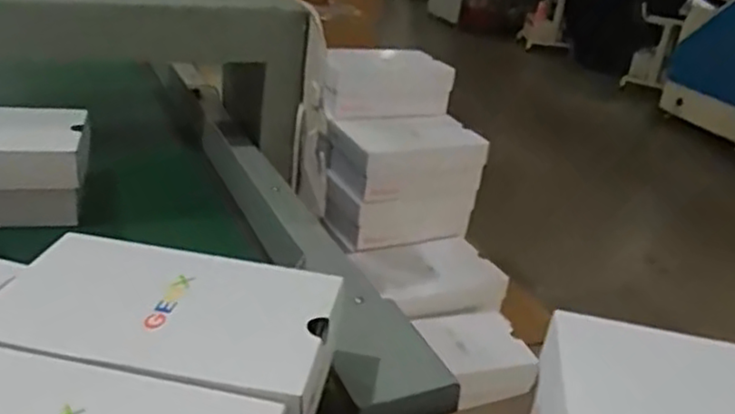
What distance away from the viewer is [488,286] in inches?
60.97

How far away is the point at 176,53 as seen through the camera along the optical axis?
3.959 feet

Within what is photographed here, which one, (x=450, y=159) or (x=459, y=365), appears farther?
(x=450, y=159)

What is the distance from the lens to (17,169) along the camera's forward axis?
0.88 meters

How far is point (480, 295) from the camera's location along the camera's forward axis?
1.54 meters

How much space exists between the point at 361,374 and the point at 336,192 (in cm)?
111.6

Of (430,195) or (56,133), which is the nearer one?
(56,133)

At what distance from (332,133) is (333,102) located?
75mm

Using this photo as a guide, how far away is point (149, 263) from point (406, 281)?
93.6cm

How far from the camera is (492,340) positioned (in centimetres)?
144.3

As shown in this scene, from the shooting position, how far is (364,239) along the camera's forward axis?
62.61 inches

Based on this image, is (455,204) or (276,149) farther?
(455,204)

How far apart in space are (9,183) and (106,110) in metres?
0.43

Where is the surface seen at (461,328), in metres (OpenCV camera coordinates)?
(0.192, 0.247, 1.455)

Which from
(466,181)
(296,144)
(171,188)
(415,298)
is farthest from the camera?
(466,181)

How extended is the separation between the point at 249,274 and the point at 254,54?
70.3cm

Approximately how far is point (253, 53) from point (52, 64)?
327mm

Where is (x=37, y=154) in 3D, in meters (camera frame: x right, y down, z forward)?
(-0.410, -0.065, 0.887)

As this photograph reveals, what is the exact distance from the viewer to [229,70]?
1.30 meters

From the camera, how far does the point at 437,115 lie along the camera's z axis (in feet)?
5.60

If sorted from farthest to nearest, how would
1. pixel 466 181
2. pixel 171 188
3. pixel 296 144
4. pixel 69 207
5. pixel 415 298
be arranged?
pixel 466 181
pixel 415 298
pixel 296 144
pixel 171 188
pixel 69 207

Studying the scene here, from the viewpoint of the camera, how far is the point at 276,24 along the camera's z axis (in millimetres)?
1197

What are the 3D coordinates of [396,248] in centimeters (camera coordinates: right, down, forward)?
(6.4, 9.3, 160.7)
